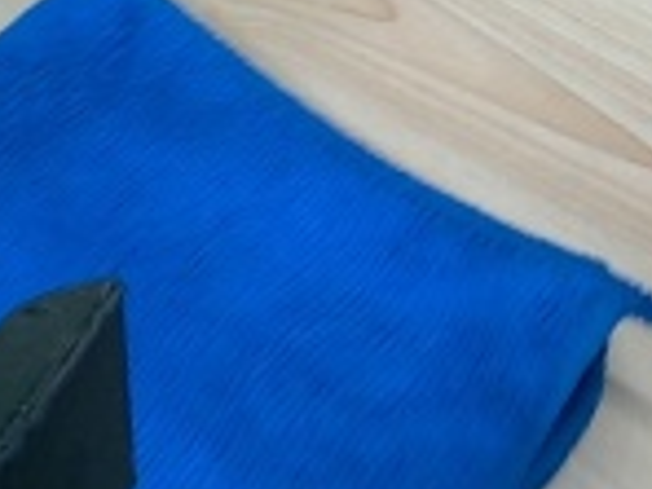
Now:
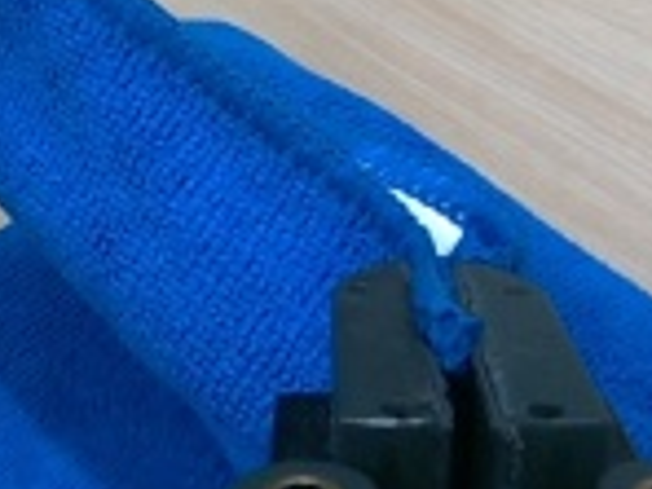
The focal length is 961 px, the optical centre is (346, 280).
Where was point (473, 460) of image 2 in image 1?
on the gripper
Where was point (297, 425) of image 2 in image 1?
on the gripper
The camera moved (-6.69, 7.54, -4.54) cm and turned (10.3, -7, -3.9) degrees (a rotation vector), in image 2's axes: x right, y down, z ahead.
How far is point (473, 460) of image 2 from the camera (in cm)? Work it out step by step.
Match in image 1: it moves with the camera, so can't triangulate
Estimated depth ~ 8.4 cm
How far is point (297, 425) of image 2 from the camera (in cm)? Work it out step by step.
Match in image 1: it moves with the camera, so can't triangulate
Estimated depth ~ 8.8 cm
